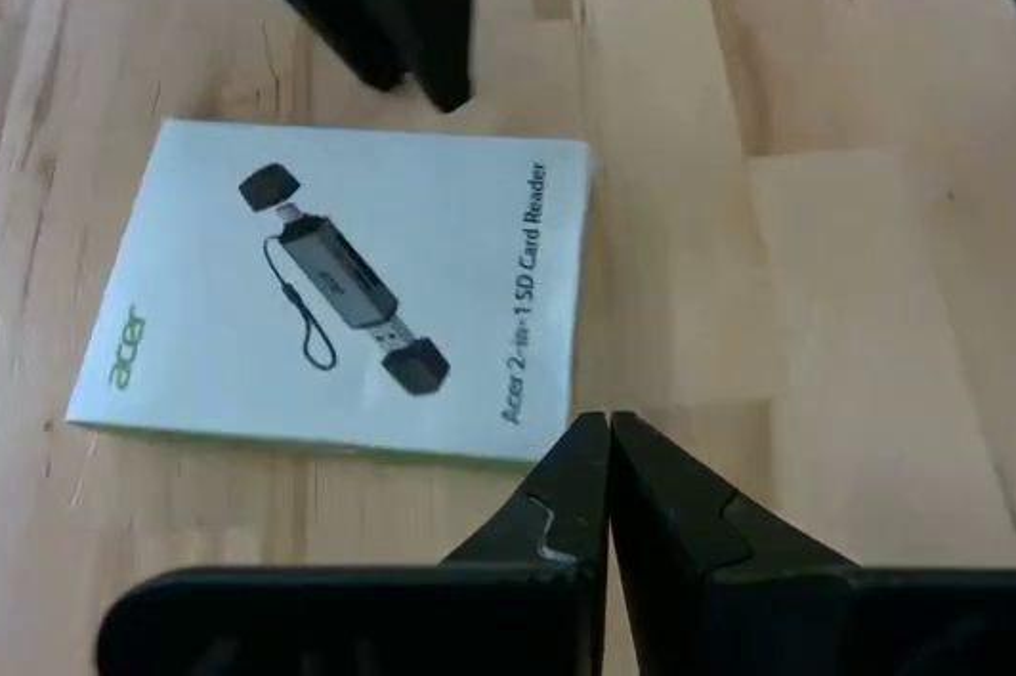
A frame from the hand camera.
Prompt: Roughly how long would you say the white acer card-reader box is? No need to be exact. Spell it out.
Response: Twelve centimetres

Prompt: What's the depth to the white acer card-reader box? No need to be exact. Spell it out.
Response: Fifteen centimetres

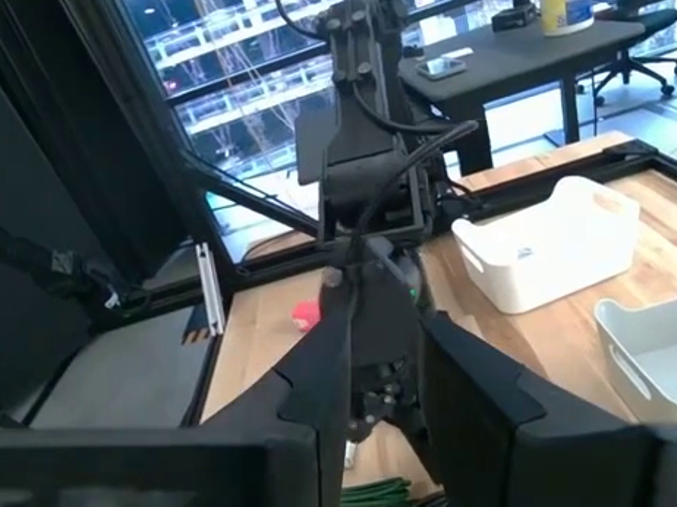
Prompt: Roughly how long would you say the white box near (560, 245) is? No need to be exact. Spell it out.
Response: Twenty-one centimetres

Prompt: What's the depth to the white box near (560, 245)? No need to be exact. Spell it out.
Response: Fifty-four centimetres

